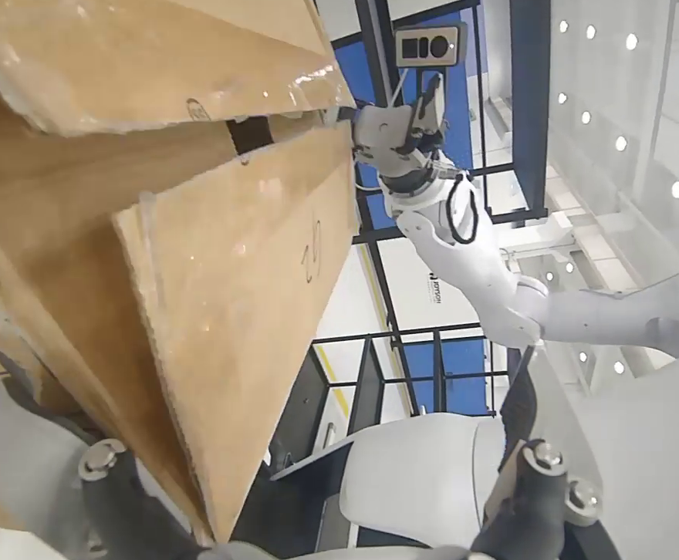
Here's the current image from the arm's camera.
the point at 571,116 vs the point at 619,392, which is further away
point at 571,116
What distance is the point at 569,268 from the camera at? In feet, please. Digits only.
18.1
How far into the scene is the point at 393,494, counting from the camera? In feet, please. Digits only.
1.4
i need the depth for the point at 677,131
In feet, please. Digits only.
15.5
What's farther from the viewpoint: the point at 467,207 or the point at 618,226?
point at 618,226
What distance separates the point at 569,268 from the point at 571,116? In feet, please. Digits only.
8.6
